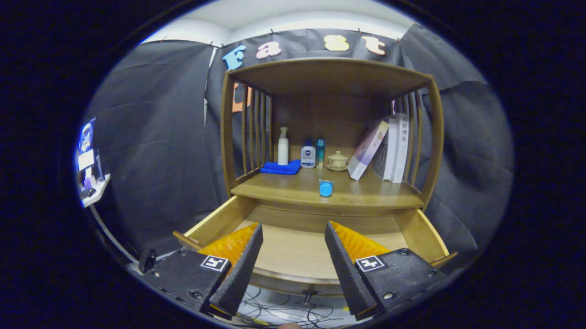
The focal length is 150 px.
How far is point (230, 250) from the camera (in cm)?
8.6
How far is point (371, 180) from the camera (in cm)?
46.3
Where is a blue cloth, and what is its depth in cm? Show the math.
Position in the image: (271, 168)
Edges: (260, 170), (301, 166)
Apparent size = sqrt((301 - 260)**2 + (170 - 166)**2) = 41 px
Physical size ~ 16.3 cm
Distance from the camera = focal length * physical size / apparent size = 150 * 16.3 / 41 = 59.6 cm
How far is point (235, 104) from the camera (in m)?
0.973
